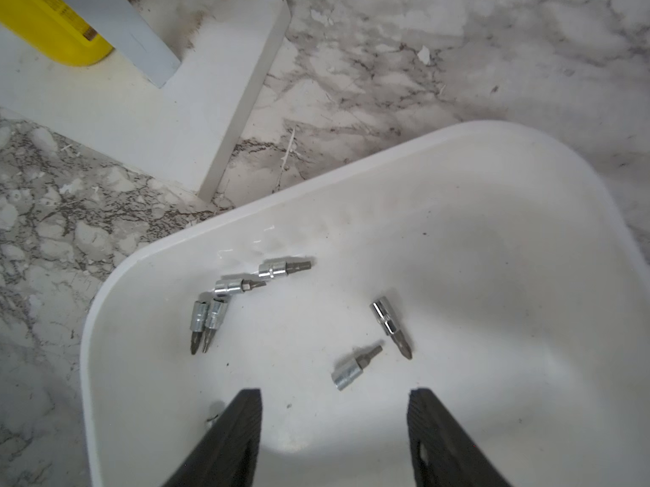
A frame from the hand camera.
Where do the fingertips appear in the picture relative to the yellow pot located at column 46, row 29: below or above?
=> below
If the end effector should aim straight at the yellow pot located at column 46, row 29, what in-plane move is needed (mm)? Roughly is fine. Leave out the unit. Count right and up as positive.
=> -185, 123
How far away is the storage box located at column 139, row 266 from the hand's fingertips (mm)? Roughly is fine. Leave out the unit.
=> 114
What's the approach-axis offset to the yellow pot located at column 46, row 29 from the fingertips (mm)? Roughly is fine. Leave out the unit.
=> 161
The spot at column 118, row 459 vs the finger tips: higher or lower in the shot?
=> lower
